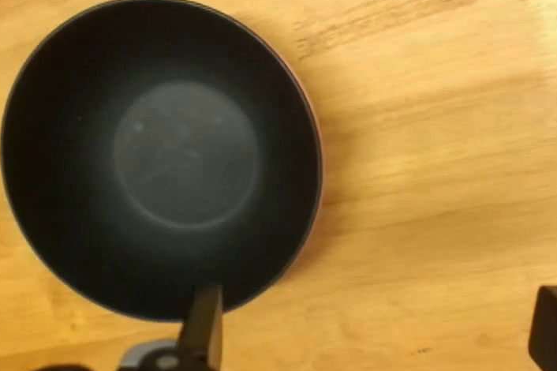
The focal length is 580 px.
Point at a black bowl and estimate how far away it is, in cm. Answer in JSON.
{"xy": [162, 152], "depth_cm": 38.4}
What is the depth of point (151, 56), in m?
0.345
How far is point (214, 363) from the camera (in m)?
0.135
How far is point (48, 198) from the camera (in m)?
0.365
